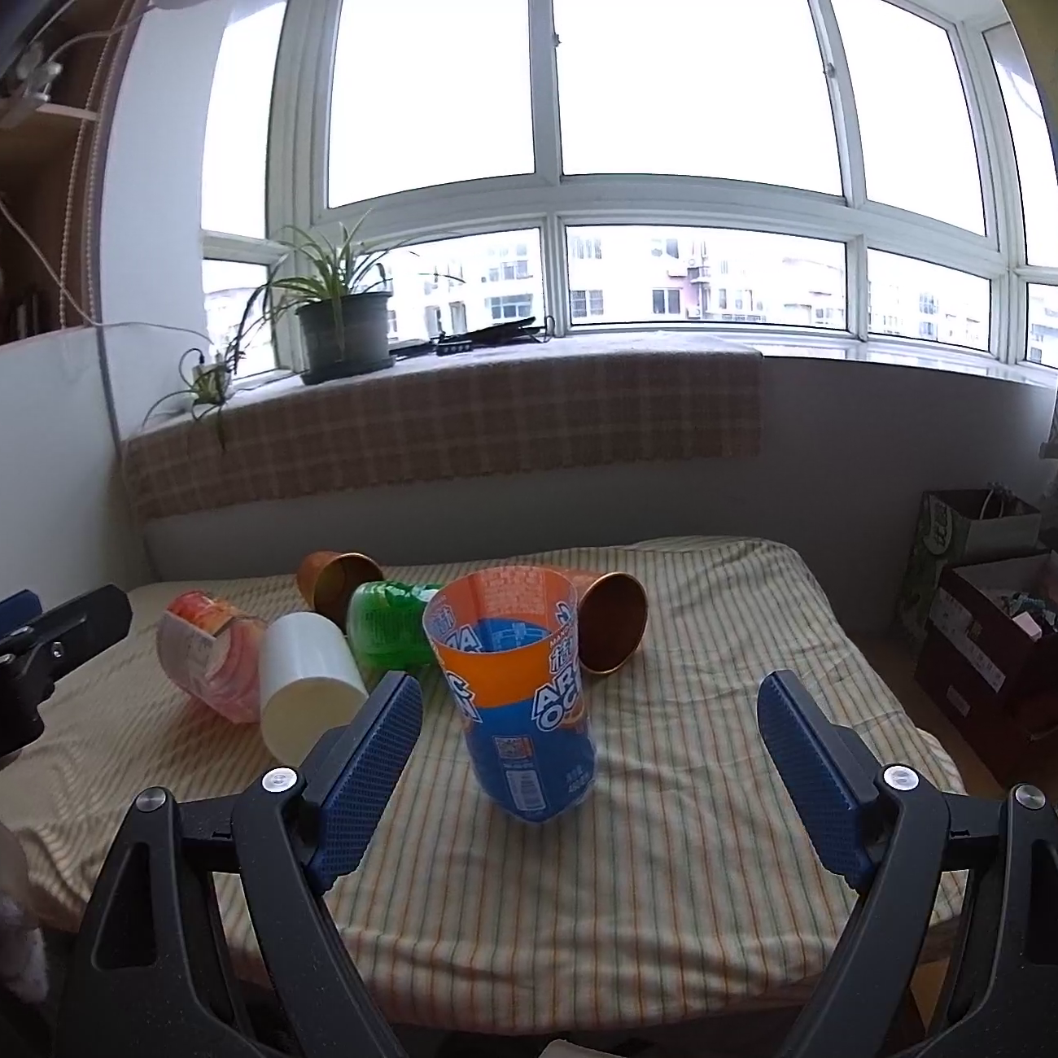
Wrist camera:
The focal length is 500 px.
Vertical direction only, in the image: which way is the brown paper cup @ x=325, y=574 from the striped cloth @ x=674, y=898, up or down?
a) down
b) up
b
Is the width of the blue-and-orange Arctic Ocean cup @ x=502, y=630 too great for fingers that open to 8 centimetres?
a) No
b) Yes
a
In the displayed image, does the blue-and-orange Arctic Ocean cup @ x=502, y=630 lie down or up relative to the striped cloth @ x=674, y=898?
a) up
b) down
a
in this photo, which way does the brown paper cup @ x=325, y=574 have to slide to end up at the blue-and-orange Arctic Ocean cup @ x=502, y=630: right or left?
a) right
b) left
a
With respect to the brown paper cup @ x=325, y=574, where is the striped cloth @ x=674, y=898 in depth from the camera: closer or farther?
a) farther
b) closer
b
